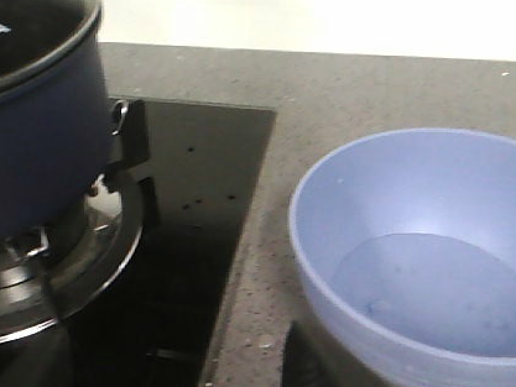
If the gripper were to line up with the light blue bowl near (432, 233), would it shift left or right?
Right, as far as I can tell.
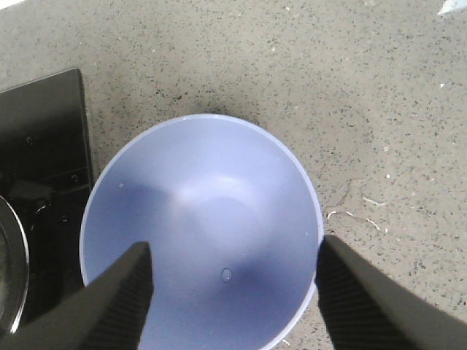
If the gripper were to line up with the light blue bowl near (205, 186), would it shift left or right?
Left, as far as I can tell.
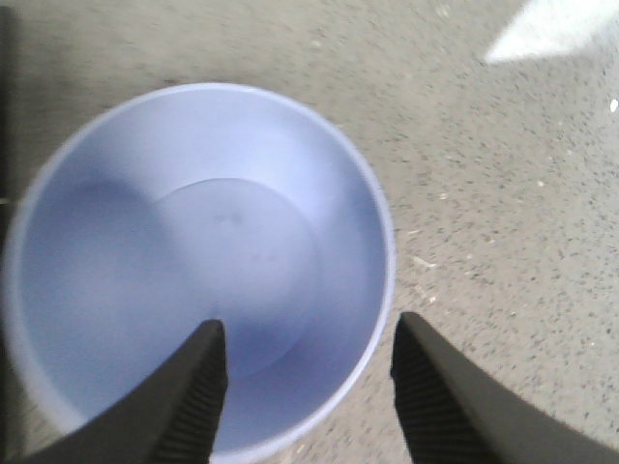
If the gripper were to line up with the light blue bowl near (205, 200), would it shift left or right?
Left, as far as I can tell.
